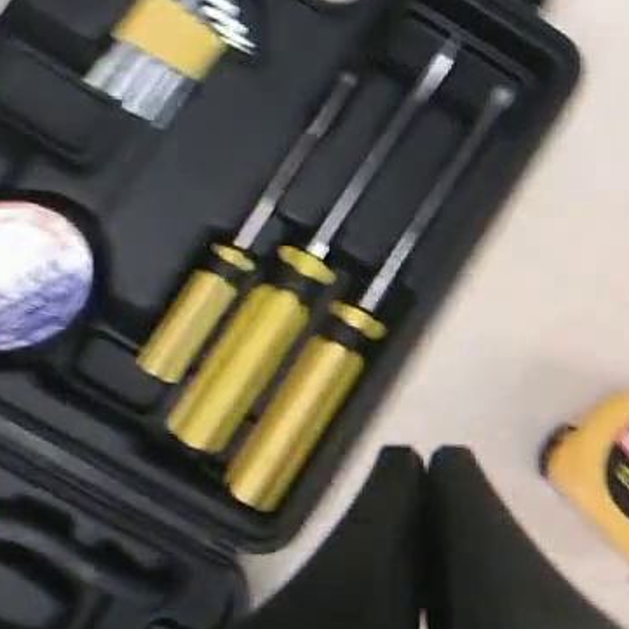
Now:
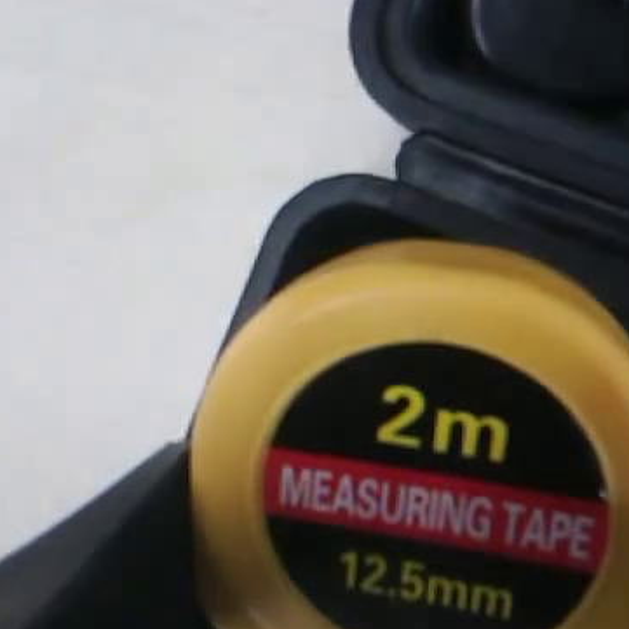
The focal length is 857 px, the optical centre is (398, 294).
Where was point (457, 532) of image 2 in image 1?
on the gripper
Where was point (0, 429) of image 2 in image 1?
out of view
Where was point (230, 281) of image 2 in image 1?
out of view
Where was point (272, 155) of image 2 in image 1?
out of view
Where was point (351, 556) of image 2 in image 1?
on the gripper
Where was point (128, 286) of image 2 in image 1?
out of view
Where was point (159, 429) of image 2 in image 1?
out of view
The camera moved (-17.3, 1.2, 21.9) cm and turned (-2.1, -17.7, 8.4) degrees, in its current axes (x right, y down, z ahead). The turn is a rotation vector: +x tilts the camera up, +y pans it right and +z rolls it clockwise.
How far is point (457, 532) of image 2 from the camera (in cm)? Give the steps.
In image 1: it moves with the camera, so can't triangulate
Estimated depth: about 9.0 cm
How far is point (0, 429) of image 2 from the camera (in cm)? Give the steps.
In image 1: out of view, so can't triangulate
Estimated depth: about 16.9 cm
